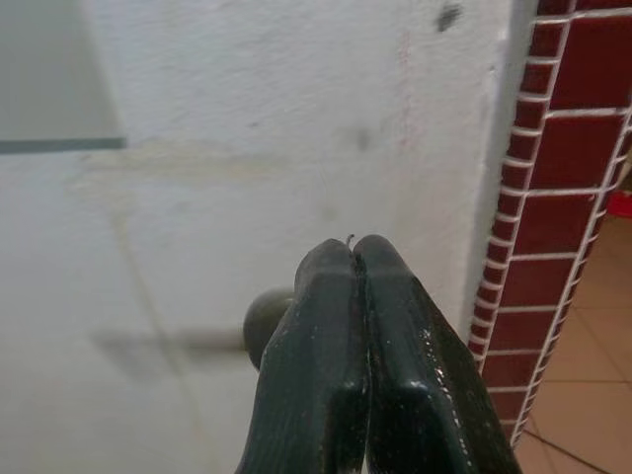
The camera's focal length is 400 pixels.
camera-to-point at (518,237) distance (inches) = 11.4
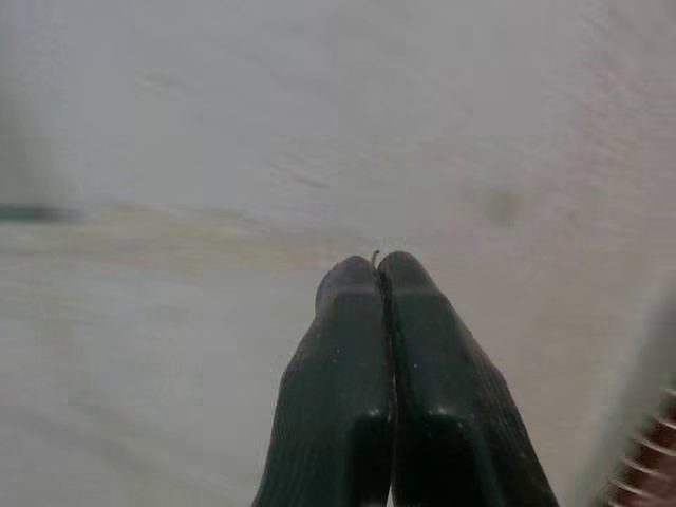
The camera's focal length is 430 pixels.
camera-to-point at (579,211) distance (inches) = 7.1
